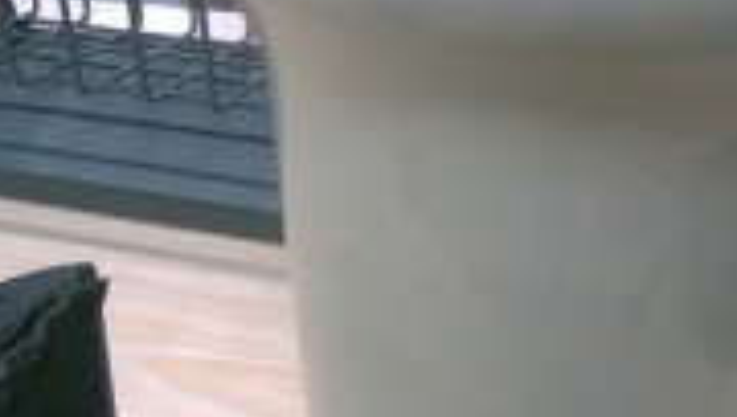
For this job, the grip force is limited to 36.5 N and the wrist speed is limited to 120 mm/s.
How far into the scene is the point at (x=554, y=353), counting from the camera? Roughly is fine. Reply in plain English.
Close to 101 mm.

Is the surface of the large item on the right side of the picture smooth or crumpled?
Smooth

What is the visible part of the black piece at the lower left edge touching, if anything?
Nothing that can be seen

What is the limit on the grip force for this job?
36.5 N

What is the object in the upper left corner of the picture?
A wire rack or basket

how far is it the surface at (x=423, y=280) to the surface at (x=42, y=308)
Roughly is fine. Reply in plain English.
~40 mm

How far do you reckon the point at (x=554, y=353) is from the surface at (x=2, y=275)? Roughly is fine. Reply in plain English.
Straight line: 260 mm.

